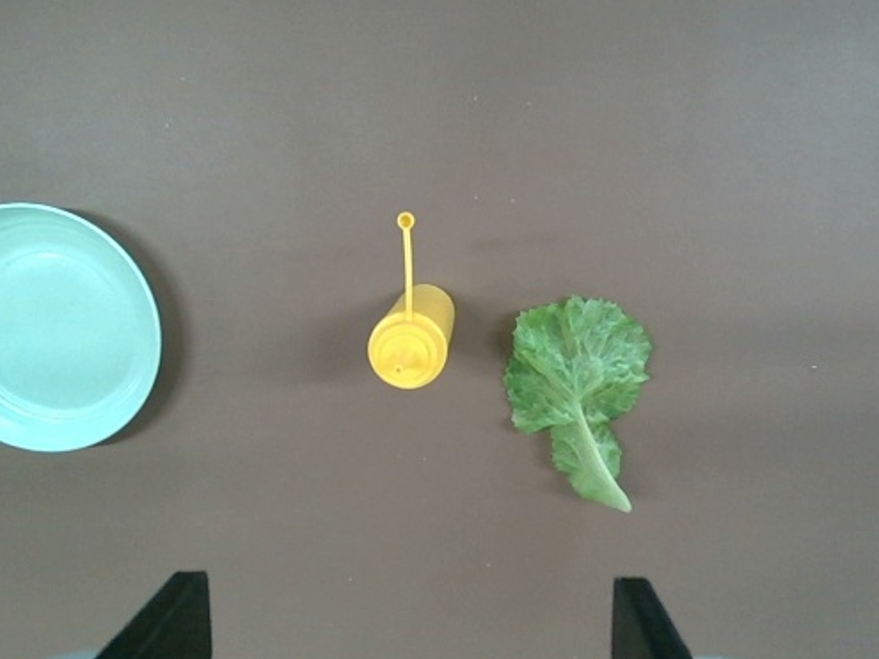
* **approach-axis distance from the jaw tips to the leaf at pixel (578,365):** 0.374 m
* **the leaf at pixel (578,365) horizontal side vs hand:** Right
